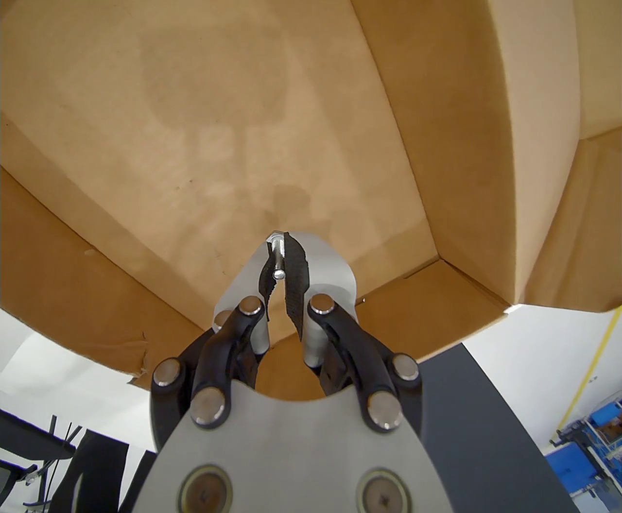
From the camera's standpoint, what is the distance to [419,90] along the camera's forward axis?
0.345 ft

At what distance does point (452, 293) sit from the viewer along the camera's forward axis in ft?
0.552

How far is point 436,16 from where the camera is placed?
76 mm

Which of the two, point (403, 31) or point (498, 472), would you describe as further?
point (498, 472)

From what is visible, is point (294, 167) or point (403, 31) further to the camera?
point (294, 167)

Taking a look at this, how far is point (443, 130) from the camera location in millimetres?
108

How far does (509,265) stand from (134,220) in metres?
0.222

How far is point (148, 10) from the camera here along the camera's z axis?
0.321 ft

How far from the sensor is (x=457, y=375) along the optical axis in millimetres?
718

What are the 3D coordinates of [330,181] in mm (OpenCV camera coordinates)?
(19, -41, 150)

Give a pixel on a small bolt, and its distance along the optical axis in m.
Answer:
[278,260], 0.127 m

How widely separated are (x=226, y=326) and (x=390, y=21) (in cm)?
13.8

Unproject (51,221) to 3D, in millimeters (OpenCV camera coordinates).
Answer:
(-147, -15, 134)

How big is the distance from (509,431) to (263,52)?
944 mm

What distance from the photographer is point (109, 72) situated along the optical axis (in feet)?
0.352

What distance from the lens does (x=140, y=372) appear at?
0.134 metres

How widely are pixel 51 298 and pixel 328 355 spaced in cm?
14.1

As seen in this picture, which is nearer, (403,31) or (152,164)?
(403,31)
